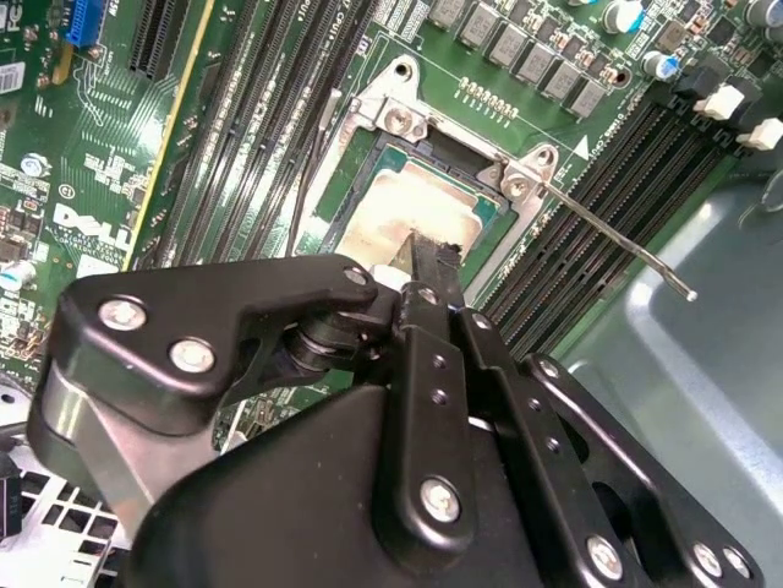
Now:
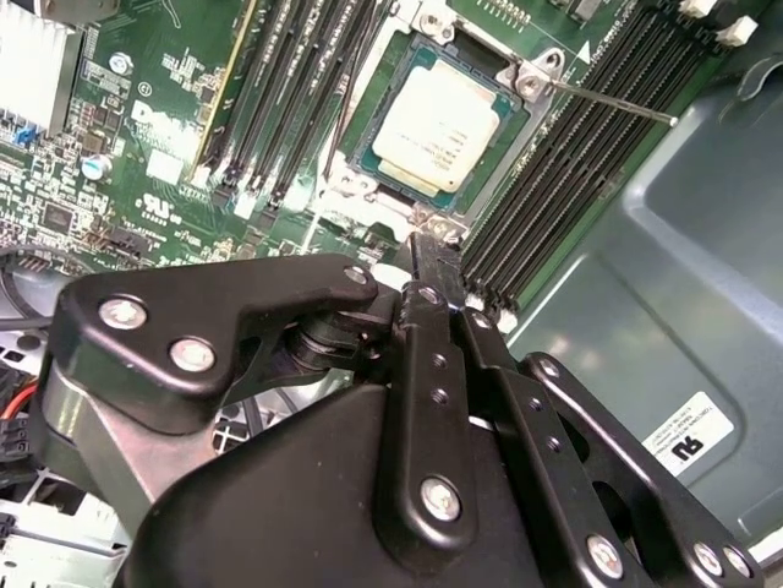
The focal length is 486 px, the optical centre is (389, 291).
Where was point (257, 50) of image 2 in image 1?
[195, 149]
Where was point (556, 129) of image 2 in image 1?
[548, 230]
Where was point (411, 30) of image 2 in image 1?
[376, 127]
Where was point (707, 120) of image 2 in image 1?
[725, 220]
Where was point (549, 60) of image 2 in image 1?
[541, 156]
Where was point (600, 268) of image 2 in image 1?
[596, 380]
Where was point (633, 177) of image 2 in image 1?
[638, 276]
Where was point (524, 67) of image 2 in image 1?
[510, 167]
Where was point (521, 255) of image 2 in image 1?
hidden
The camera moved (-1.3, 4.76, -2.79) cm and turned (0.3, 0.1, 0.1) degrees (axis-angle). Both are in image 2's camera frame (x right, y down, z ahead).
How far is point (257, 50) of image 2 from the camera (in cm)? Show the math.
Same point in image 1: (195, 149)
Lens distortion: small
With the camera's turn undone = (195, 149) rotated by (-0.3, -0.1, -0.1) degrees = (194, 152)
Shift in y = 152 − 50 = 102 px
Pixels from centre = 152 − 291 = -139 px
Depth = (focal length × move down − pixels from centre × move ahead) ÷ shift = (486 × 4.76 − (-139) × (-2.79)) ÷ 102 = (2313.36 − 387.81) ÷ 102 = 1925.55 ÷ 102 = 18.9 cm
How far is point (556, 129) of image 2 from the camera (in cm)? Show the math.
Same point in image 1: (548, 230)
Lens distortion: small
With the camera's turn undone = (548, 230) rotated by (-0.3, -0.1, -0.1) degrees = (547, 232)
Shift in y = 232 − 129 = 103 px
Pixels from centre = 232 − 291 = -59 px
Depth = (focal length × move down − pixels from centre × move ahead) ÷ shift = (486 × 4.76 − (-59) × (-2.79)) ÷ 103 = (2313.36 − 164.61) ÷ 103 = 2148.75 ÷ 103 = 20.9 cm
